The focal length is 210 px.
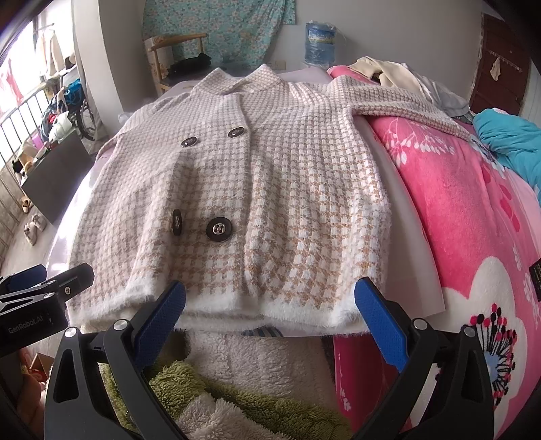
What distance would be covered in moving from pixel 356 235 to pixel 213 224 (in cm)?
14.2

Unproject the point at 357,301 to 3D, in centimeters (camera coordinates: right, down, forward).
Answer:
(5.0, 4.3, 10.4)

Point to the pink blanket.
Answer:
(456,203)

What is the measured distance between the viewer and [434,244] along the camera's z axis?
0.633 ft

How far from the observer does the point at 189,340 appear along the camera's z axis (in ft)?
0.605

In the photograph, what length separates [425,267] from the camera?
0.174 metres

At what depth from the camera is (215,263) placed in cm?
18.4

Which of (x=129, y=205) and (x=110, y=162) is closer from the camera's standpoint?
(x=129, y=205)

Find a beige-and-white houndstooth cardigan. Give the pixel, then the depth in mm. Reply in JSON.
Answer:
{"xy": [257, 190], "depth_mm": 227}

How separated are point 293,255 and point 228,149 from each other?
0.174 metres

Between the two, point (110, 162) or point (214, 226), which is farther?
point (110, 162)

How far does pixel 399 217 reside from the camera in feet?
0.692

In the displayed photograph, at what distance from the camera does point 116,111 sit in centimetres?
121.3

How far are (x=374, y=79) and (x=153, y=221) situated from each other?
0.717 m

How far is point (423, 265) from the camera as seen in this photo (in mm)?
175

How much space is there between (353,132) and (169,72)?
1.471m

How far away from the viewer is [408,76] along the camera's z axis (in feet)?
1.380

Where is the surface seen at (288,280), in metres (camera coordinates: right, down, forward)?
(0.018, 0.048, 0.177)

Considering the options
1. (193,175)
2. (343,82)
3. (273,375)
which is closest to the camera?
(273,375)
